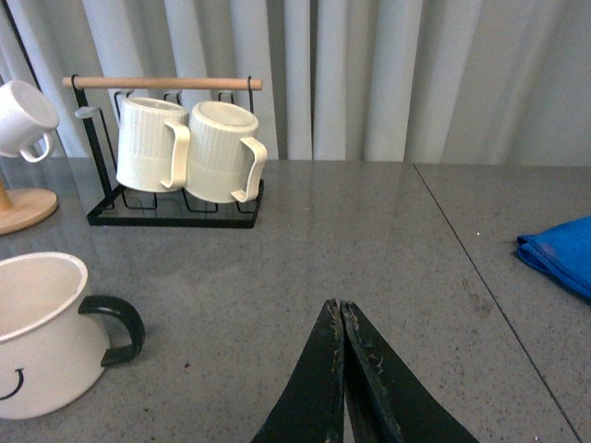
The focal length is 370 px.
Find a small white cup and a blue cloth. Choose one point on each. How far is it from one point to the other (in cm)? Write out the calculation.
Small white cup: at (154, 134), depth ≈ 42.0 cm
Blue cloth: at (559, 251), depth ≈ 41.2 cm
Offset in the image plane ≈ 47.9 cm
Depth offset = 42.0 - 41.2 = 0.8 cm
Total distance = sqrt(offset in the image plane^2 + depth offset^2) = sqrt(47.9^2 + 0.8^2) = 47.9 cm
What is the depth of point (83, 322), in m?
0.265
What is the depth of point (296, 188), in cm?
60.7
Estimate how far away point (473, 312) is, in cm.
36.4
